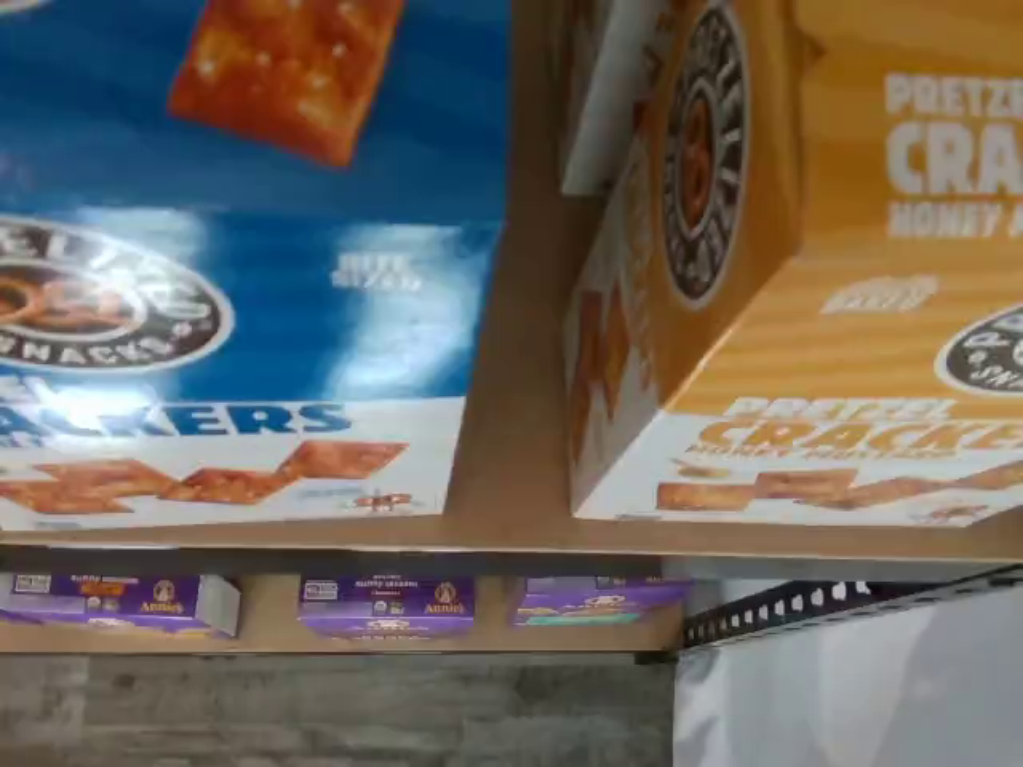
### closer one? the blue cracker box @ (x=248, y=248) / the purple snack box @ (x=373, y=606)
The blue cracker box.

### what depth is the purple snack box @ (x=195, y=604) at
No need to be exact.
30 in.

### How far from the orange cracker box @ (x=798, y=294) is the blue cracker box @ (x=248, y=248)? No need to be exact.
3 in.

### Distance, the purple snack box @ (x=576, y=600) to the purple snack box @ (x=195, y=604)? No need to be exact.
12 in.

